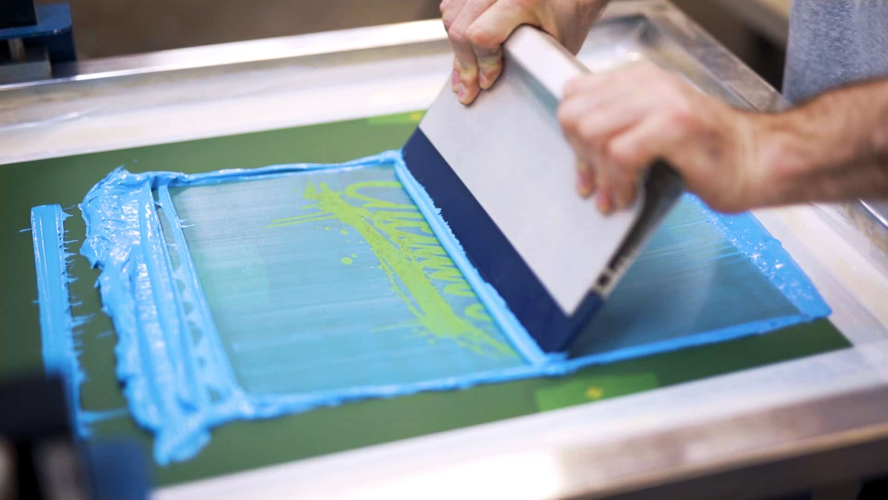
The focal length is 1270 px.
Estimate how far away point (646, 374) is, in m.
1.153
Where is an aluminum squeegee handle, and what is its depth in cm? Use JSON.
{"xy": [551, 91], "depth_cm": 119.6}
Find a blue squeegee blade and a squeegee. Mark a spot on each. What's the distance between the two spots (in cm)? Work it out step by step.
Blue squeegee blade: at (496, 251), depth ≈ 126.0 cm
Squeegee: at (531, 194), depth ≈ 123.4 cm
Difference across the image ≈ 6.5 cm
Depth difference = 126.0 - 123.4 = 2.6 cm
Total distance = √(difference across the image² + depth difference²) = √(6.5² + 2.6²) = 7.0 cm
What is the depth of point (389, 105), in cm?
157.0
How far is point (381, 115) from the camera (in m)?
1.551
